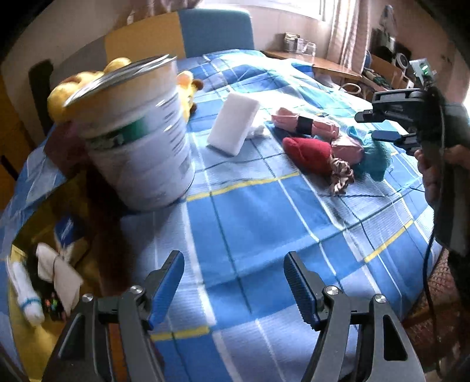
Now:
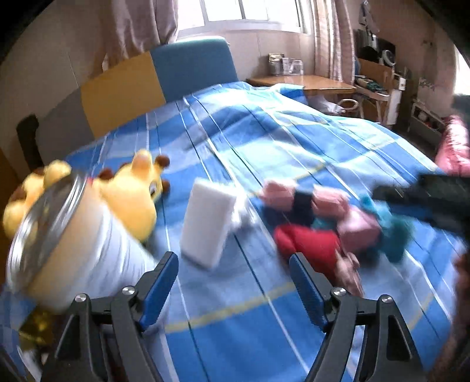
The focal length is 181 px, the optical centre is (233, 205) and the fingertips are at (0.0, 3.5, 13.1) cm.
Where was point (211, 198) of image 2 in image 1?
[241, 101]
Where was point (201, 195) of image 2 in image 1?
[234, 100]
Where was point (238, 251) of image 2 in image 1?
[253, 149]
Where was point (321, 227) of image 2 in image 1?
[319, 140]
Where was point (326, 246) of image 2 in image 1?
[323, 149]
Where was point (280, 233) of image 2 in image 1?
[287, 138]
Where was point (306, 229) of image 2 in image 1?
[308, 138]
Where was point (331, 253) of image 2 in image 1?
[327, 155]
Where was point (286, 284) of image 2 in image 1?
[291, 172]
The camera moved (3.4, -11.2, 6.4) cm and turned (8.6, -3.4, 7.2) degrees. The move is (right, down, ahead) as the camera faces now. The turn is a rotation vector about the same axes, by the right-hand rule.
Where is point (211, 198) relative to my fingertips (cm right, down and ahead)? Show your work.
In image 1: (241, 101)
Lens distortion: too large to triangulate
Depth ≈ 20.2 cm
Right of the camera = (x − centre x) × depth ÷ focal length = (211 − 233) × 20.2 ÷ 181 = -2.5 cm
Down from the camera = (y − centre y) × depth ÷ focal length = (198 − 205) × 20.2 ÷ 181 = -0.8 cm
Offset = (right, down, depth) − fingertips = (-2.5, -0.8, 20.2) − (0.0, 3.5, 13.1) = (-2.5, -4.3, 7.1) cm
If I closed now, would that point be between the fingertips? no
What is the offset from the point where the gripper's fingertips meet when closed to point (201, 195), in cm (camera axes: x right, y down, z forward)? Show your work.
In image 1: (234, 100)
Lens distortion: too large to triangulate
Depth ≈ 20.4 cm
Right of the camera = (x − centre x) × depth ÷ focal length = (201 − 233) × 20.4 ÷ 181 = -3.6 cm
Down from the camera = (y − centre y) × depth ÷ focal length = (195 − 205) × 20.4 ÷ 181 = -1.1 cm
Offset = (right, down, depth) − fingertips = (-3.6, -1.1, 20.4) − (0.0, 3.5, 13.1) = (-3.6, -4.6, 7.3) cm
If I closed now, would that point be between the fingertips? no
